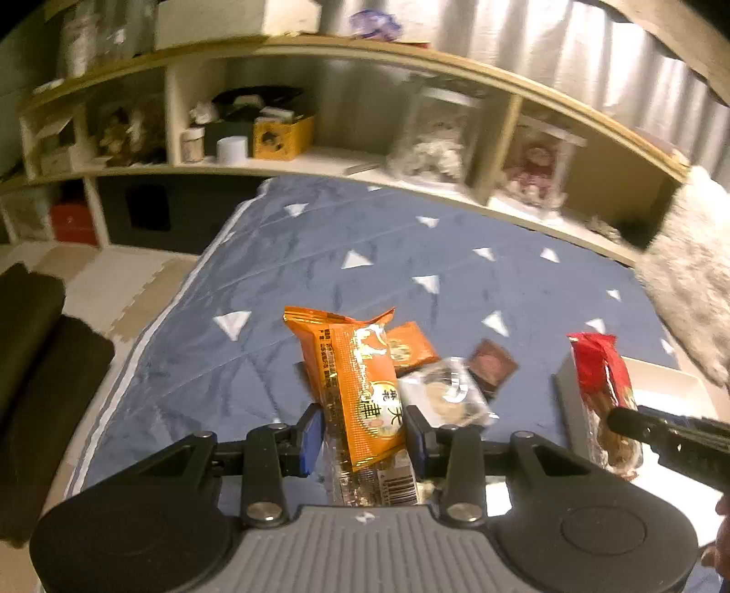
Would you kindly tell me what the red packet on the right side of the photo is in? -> The red packet is in a white open-topped bin.
What distance separates the long orange snack packet at pixel column 353, row 388 from the camera? -> 14.1 cm, roughly.
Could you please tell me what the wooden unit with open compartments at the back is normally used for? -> It is normally used for storing and displaying belongings.
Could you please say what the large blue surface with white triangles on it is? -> It is a bed covered with a patterned bedspread.
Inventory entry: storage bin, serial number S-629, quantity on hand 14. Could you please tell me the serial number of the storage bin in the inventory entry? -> The serial number of the storage bin is S-629.
